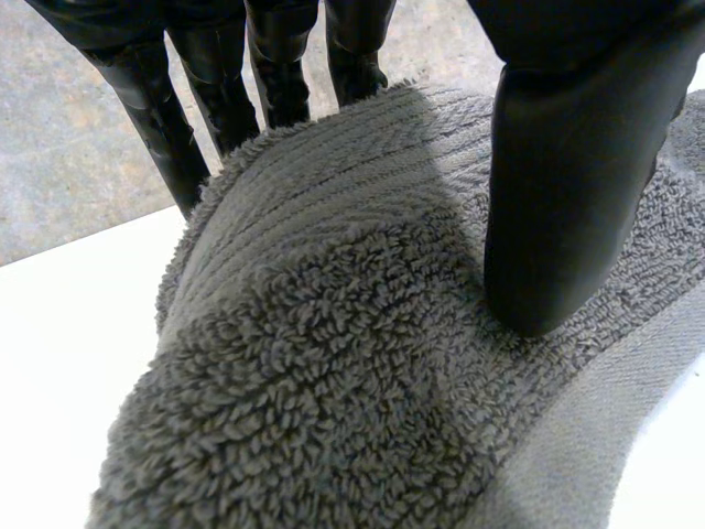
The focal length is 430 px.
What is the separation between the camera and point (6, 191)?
54.0 centimetres

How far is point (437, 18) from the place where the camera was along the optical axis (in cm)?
72.3

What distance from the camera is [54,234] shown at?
1.889 ft

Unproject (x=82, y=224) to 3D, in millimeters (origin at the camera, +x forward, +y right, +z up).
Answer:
(587, -371, 60)

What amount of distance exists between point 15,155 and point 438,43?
0.65 meters

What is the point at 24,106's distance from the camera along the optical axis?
0.52 meters

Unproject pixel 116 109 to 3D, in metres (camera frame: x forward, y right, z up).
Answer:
(0.565, -0.313, 0.209)

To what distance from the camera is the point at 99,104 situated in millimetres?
555

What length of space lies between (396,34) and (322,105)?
0.563ft

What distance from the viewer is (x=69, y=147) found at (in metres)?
0.56

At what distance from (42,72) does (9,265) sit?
0.806 feet

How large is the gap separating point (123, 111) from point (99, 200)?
0.405 feet

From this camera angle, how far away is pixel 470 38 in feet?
2.50

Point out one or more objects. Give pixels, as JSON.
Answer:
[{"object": "towel", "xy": [332, 365]}]

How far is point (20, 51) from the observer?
1.662ft
